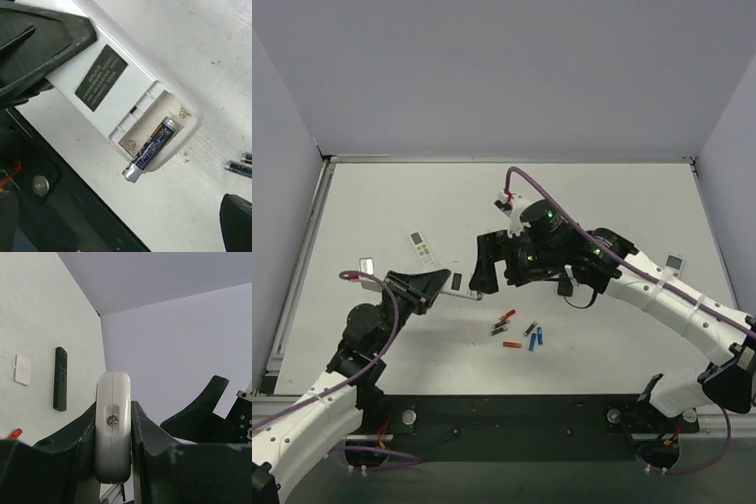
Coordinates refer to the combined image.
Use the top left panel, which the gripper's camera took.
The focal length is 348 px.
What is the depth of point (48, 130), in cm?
48.5
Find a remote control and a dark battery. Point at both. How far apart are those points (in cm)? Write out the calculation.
Remote control: at (121, 104), depth ≈ 19.7 cm
Dark battery: at (151, 148), depth ≈ 19.6 cm
Difference across the image ≈ 3.0 cm
Depth difference = 19.7 - 19.6 = 0.1 cm
Straight-line distance = √(difference across the image² + depth difference²) = √(3.0² + 0.1²) = 3.0 cm
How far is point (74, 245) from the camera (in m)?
0.476
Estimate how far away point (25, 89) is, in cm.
21.7
